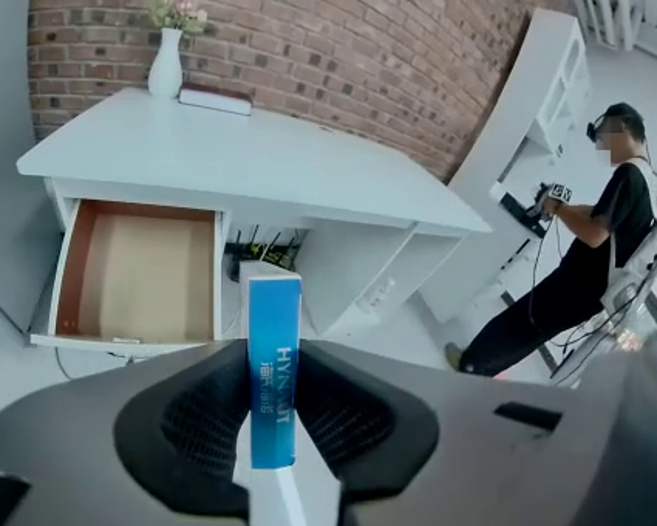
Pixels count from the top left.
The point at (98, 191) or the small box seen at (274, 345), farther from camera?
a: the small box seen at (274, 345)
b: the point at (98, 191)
b
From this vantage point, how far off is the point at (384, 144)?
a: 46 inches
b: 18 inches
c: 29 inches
a
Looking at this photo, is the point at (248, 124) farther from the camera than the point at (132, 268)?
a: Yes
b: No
a
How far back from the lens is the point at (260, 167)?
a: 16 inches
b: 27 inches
a
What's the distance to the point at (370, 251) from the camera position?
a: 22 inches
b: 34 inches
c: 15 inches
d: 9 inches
b
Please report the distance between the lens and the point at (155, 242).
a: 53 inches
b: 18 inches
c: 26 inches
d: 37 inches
b
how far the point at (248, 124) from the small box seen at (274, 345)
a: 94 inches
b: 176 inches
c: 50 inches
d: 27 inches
d
